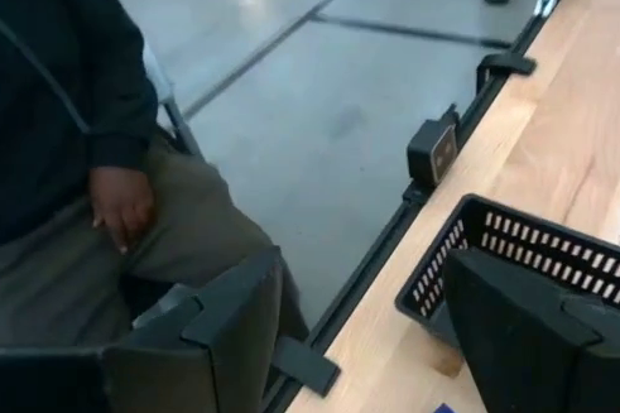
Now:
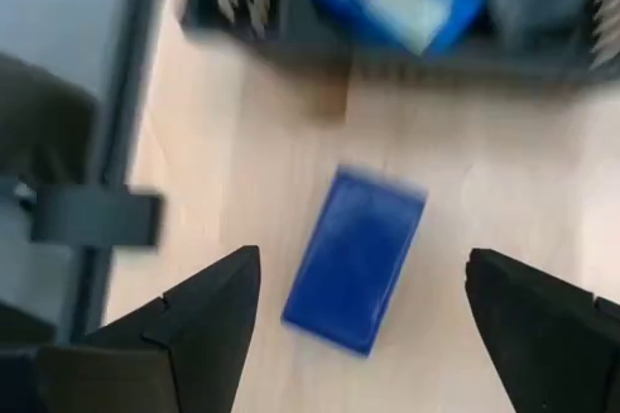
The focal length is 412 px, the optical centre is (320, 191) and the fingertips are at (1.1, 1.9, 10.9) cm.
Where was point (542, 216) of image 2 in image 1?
out of view
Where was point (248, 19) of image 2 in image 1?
[423, 305]
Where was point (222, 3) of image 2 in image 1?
[415, 297]
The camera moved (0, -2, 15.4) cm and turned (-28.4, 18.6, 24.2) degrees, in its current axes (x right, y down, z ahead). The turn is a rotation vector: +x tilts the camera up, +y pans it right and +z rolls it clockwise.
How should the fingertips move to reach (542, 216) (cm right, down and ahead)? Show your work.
Same point in image 1: out of view, so can't triangulate
Depth by eye ≈ 15.3 cm
Right of the camera = (x - centre x) × depth / focal length = (542 - 320) × 15.3 / 412 = 8.2 cm
Down from the camera = (y - centre y) × depth / focal length = (216 - 191) × 15.3 / 412 = 0.9 cm
Offset = (right, down, depth) - fingertips = (8.2, 0.9, 15.3) - (1.1, 1.9, 10.9) = (7.1, -1.0, 4.4) cm
Between the fingers? no
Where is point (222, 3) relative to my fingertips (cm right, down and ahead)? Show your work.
Same point in image 1: (415, 297)
Lens distortion: small
Corrected for the turn = (415, 297) rotated by (28.4, -18.6, -24.2) degrees = (272, 73)
Shift in y = 73 - 3 = 70 px
Pixels from centre = 73 - 191 = -118 px
Depth = (focal length × move down - pixels from centre × move ahead) / shift = (412 × (-2) - (-118) × 15.4) / 70 = (-824 - (-1817.2)) / 70 = 993.2 / 70 = 14.2 cm
Right of the camera = (x - centre x) × depth / focal length = (222 - 320) × 14.2 / 412 = -3.4 cm
Down from the camera = (y - centre y) × depth / focal length = (3 - 191) × 14.2 / 412 = -6.5 cm
Offset = (right, down, depth) - fingertips = (-3.4, -6.5, 14.2) - (1.1, 1.9, 10.9) = (-4.5, -8.4, 3.3) cm
Between the fingers? no
